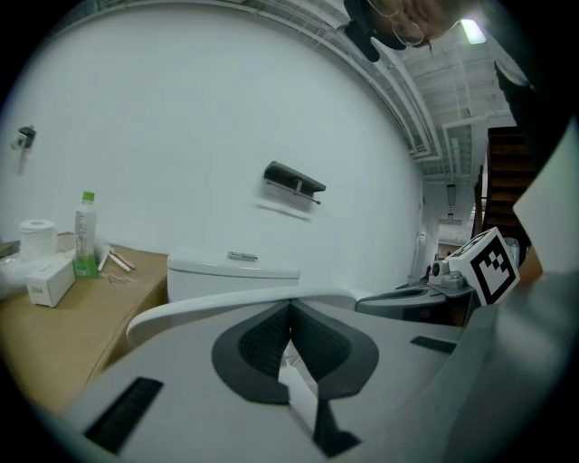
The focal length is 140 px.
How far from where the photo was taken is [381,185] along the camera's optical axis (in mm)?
1071

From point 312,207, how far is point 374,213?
0.68 meters

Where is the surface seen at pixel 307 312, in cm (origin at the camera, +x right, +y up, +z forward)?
(1.3, -5.4, 8.4)

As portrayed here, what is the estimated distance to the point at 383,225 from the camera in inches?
44.24

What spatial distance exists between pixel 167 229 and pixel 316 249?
70.0 cm

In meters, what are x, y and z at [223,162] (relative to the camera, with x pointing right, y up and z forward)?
(-0.264, 0.284, 0.488)

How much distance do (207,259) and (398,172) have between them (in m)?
1.99

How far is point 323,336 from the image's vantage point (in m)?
0.07

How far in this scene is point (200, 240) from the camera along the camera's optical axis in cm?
47.4

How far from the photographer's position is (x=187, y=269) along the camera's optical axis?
10.23 inches

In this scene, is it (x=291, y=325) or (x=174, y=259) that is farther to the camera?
(x=174, y=259)

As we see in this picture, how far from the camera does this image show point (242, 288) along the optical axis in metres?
0.32

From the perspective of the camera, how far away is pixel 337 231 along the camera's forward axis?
82.0cm

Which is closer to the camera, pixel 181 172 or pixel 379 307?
pixel 379 307

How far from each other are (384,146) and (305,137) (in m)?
1.10

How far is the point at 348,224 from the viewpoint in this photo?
0.87 metres

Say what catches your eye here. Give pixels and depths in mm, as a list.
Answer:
- dark wall bracket (294, 180): 599 mm

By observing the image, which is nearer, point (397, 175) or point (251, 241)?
point (251, 241)
